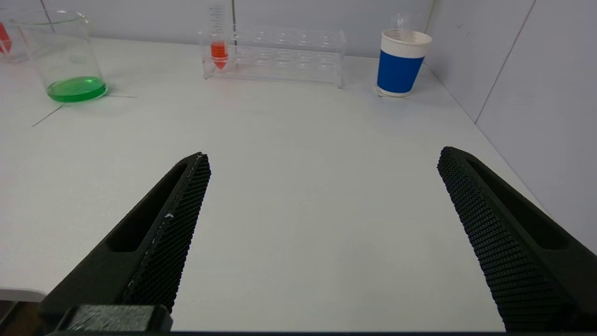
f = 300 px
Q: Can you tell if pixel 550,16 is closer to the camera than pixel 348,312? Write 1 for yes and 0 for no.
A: 0
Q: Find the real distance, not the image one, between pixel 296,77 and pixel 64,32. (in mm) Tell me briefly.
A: Pixel 64,32 lies at a distance from pixel 296,77 of about 329 mm.
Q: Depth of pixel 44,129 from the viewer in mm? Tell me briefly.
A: The distance from the camera to pixel 44,129 is 373 mm.
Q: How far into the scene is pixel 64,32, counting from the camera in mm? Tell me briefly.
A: The range from the camera to pixel 64,32 is 380 mm.
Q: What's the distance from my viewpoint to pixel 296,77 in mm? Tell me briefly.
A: Along the camera's viewing axis, pixel 296,77 is 533 mm out.
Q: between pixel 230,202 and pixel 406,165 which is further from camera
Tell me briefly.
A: From the camera's viewpoint, the farther of pixel 230,202 and pixel 406,165 is pixel 406,165.
